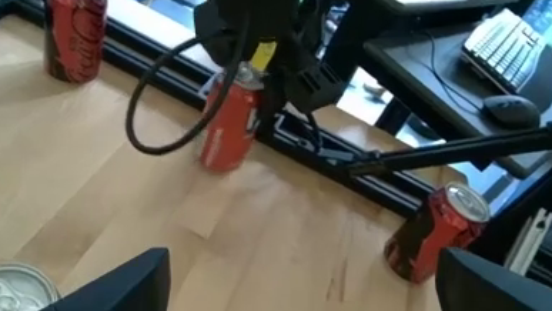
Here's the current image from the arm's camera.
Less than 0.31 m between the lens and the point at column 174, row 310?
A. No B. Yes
A. No
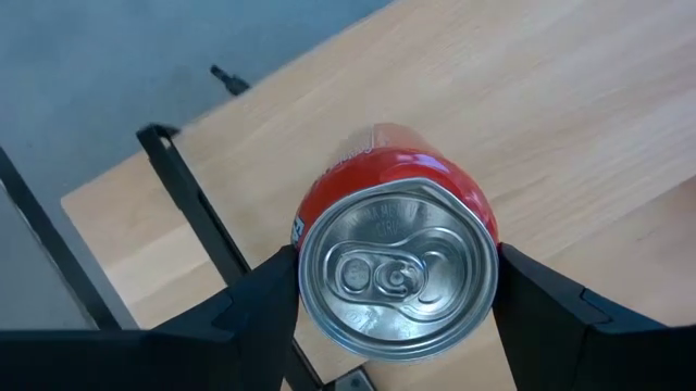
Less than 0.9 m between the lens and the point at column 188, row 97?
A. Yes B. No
B. No
